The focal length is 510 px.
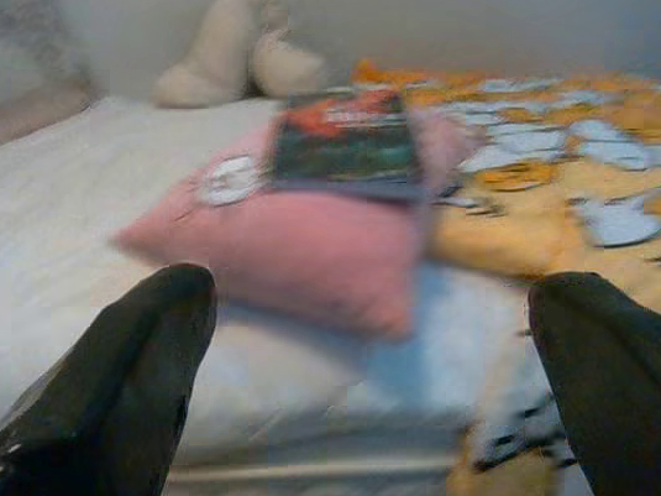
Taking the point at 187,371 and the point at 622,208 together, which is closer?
the point at 187,371

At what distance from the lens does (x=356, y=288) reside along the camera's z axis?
0.387m

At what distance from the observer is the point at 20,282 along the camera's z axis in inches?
20.96

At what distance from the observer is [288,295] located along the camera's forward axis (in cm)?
41.2

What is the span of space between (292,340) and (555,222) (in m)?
0.298

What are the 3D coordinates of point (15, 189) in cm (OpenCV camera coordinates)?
(-51.5, -9.5, 81.9)

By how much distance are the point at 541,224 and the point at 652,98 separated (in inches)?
26.68

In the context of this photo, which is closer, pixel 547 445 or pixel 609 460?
pixel 609 460

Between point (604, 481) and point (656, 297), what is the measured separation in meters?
0.395

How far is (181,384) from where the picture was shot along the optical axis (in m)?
0.084

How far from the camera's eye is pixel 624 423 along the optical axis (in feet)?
0.233

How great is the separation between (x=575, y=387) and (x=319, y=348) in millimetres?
359

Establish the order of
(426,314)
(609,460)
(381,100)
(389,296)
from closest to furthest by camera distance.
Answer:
1. (609,460)
2. (389,296)
3. (426,314)
4. (381,100)

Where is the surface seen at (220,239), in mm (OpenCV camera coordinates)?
(-94, -7, 431)

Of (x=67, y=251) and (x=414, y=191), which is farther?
(x=67, y=251)

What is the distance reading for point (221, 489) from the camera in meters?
0.418

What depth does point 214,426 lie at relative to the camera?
0.407 meters

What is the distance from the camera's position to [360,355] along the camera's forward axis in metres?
0.433

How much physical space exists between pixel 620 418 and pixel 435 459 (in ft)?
1.219

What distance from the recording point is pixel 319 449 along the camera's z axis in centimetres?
41.3

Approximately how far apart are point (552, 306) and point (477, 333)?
37.2 centimetres

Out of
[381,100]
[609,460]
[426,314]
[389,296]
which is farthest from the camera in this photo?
[381,100]

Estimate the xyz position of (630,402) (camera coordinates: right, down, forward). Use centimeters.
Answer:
(4.2, 2.1, 6.9)
